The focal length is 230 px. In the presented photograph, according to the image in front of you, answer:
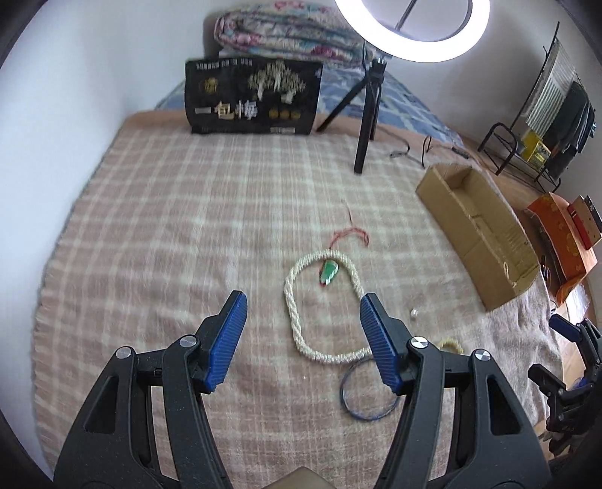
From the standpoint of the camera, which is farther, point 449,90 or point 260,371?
point 449,90

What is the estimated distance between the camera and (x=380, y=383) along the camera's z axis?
19.4 cm

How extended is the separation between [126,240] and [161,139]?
227 millimetres

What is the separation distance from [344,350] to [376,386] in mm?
55

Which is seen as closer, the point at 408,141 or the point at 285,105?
the point at 285,105

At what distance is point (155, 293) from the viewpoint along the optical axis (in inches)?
8.01

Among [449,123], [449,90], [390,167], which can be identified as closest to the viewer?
[390,167]

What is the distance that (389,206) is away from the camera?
339mm

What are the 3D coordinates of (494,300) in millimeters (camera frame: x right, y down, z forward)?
(282, 92, 242)

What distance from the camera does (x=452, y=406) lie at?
0.582 feet

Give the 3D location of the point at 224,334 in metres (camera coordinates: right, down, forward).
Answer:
(-0.030, 0.038, 0.082)

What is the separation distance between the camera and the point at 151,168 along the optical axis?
30.2 cm

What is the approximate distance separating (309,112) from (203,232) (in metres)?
0.283

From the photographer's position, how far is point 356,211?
0.318 metres

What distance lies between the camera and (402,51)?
0.797 ft

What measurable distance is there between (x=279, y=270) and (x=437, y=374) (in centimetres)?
20.6

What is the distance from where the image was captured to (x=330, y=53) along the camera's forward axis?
80.1 centimetres

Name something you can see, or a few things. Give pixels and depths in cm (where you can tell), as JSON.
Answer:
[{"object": "pearl rope", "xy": [320, 312]}, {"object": "black bag", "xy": [253, 97], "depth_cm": 33.8}]
